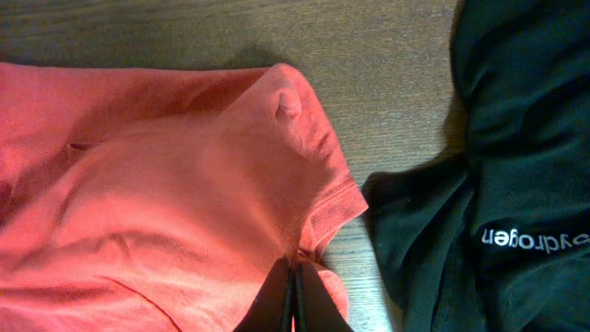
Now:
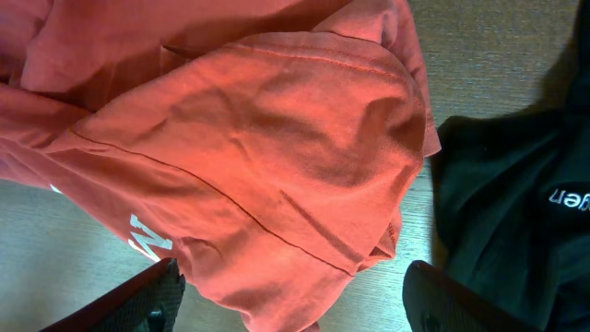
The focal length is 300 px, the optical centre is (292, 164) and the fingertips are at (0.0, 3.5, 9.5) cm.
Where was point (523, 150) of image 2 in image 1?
[443, 196]
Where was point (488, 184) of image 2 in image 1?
[420, 235]
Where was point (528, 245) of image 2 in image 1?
[476, 292]
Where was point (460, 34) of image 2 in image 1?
[360, 98]
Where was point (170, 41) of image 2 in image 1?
[77, 139]
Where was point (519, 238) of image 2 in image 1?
[465, 286]
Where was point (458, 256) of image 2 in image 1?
[411, 317]
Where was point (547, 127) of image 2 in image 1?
[457, 172]
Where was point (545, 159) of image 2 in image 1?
[464, 201]
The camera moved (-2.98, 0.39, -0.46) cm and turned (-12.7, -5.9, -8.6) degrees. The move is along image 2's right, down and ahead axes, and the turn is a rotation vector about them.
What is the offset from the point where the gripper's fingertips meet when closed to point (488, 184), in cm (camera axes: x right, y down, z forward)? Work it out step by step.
Same point in image 1: (420, 235)
Lens distortion: small
With the camera's turn undone = (420, 235) rotated by (12.7, 5.9, 8.6) degrees = (446, 190)
Shift in x = 446 - 488 = -42 px
Pixels from centre = 446 - 292 = 154 px
Depth = (focal length × move right - pixels from centre × move ahead) / shift = (300 × (-2.98) - 154 × (-0.46)) / (-42) = (-894 - (-70.84)) / (-42) = -823.16 / (-42) = 19.6 cm
Right of the camera = (x - centre x) × depth / focal length = (488 - 292) × 19.6 / 300 = 12.8 cm
Down from the camera = (y - centre y) × depth / focal length = (184 - 164) × 19.6 / 300 = 1.3 cm
From the fingertips = (right, down, depth) - fingertips = (12.8, 1.3, 19.6) - (0.0, 3.5, 9.5) = (12.8, -2.2, 10.1) cm
Would the fingertips close on that exact spot? no
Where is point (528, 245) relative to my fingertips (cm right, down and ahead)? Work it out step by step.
Same point in image 1: (476, 292)
Lens distortion: small
With the camera's turn undone = (476, 292) rotated by (12.7, 5.9, 8.6) degrees = (488, 252)
Shift in x = 488 - 528 = -40 px
Pixels from centre = 488 - 292 = 196 px
Depth = (focal length × move right - pixels from centre × move ahead) / shift = (300 × (-2.98) - 196 × (-0.46)) / (-40) = (-894 - (-90.16)) / (-40) = -803.84 / (-40) = 20.1 cm
Right of the camera ≈ 16.0 cm
Down from the camera ≈ 5.5 cm
From the fingertips = (right, down, depth) - fingertips = (16.0, 5.5, 20.1) - (0.0, 3.5, 9.5) = (16.0, 2.0, 10.6) cm
Would the fingertips close on that exact spot? no
